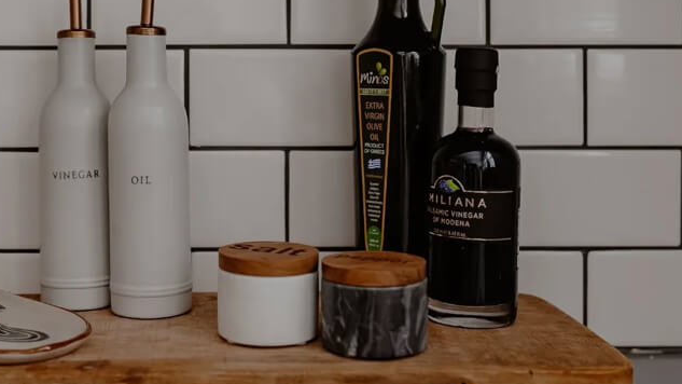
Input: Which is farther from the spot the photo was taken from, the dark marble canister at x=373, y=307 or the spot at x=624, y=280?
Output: the spot at x=624, y=280
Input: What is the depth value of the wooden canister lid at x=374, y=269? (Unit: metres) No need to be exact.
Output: around 0.88 m
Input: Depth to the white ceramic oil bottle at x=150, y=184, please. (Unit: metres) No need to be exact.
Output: around 0.97 m
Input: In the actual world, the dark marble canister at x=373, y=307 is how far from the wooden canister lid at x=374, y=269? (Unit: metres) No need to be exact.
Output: around 0.03 m
